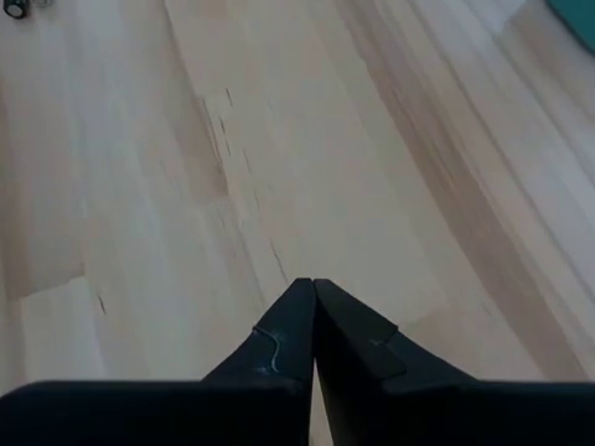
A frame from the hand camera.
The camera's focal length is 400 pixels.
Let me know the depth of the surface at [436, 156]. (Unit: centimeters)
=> about 24.5 cm
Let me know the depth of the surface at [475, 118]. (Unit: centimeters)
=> about 25.3 cm
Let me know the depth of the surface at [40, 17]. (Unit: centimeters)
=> about 28.2 cm
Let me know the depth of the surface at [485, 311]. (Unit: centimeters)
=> about 21.6 cm
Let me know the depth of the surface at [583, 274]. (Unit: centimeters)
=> about 22.2 cm
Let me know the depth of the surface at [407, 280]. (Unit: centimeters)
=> about 22.1 cm
